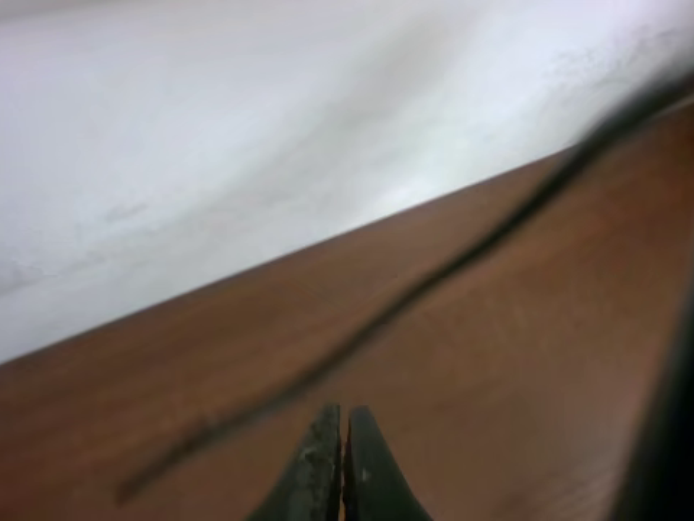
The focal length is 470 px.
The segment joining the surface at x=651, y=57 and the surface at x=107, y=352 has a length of 31.9 in.
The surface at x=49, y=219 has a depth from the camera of 15.6 in.
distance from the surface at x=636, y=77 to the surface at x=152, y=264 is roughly 28.0 in
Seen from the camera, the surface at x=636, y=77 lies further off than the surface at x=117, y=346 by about 5.5 in.
